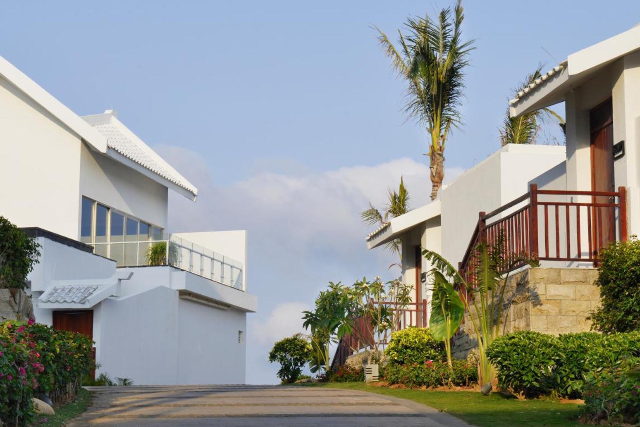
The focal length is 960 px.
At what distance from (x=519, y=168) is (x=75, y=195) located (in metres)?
13.4

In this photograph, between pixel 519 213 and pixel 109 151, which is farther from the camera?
pixel 109 151

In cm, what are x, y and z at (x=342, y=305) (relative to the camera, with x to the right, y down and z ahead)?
(50, 210, 2201)

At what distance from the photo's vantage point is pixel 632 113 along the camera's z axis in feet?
50.0

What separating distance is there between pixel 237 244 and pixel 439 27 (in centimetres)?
1142

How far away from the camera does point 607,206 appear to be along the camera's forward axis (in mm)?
15019

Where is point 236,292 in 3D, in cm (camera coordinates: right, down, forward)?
(-281, 265, 3263)

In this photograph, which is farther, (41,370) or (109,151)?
(109,151)

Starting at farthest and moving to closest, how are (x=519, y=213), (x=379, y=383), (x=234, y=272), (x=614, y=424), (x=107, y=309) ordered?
(x=234, y=272)
(x=107, y=309)
(x=379, y=383)
(x=519, y=213)
(x=614, y=424)

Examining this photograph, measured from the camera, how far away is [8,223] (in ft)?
49.4

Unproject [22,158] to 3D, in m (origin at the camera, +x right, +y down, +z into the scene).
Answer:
(-8.85, -1.64, 28.66)

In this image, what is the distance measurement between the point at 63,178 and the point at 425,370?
15.0 m

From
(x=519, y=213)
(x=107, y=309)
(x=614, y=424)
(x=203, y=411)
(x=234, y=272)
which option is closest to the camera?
(x=614, y=424)

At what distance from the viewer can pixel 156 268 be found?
28159 millimetres

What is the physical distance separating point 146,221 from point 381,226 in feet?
31.7

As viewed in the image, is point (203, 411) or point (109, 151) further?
point (109, 151)

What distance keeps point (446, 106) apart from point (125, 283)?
10.1m

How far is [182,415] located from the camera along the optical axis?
12540 mm

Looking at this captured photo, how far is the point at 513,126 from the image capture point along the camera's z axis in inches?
1326

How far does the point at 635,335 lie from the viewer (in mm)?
12156

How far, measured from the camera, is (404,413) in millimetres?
12605

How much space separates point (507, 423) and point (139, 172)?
21.1 m

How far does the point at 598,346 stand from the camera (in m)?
12.3
